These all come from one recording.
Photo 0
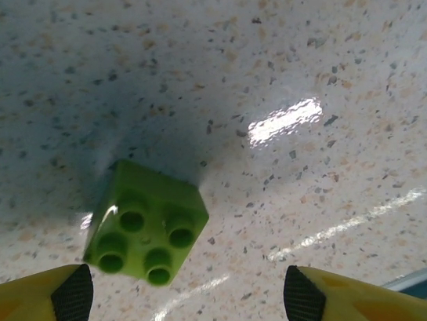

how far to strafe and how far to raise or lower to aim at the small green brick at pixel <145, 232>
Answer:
left 0.013 m; up 0.012 m
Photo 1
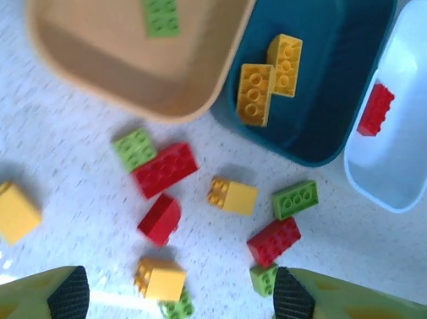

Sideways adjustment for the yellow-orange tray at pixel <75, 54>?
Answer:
left 0.096 m
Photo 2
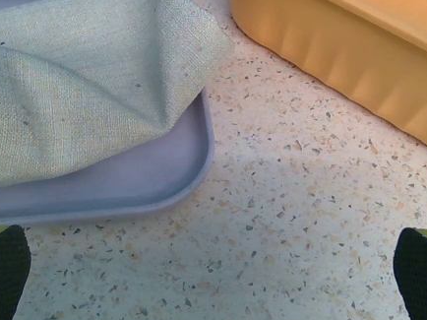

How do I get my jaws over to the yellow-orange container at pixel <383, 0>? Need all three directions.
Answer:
right 0.119 m; up 0.019 m; forward 0.206 m
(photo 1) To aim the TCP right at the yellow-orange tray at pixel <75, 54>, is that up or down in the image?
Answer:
up
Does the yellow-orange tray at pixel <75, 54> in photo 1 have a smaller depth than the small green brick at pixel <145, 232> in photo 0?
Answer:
no
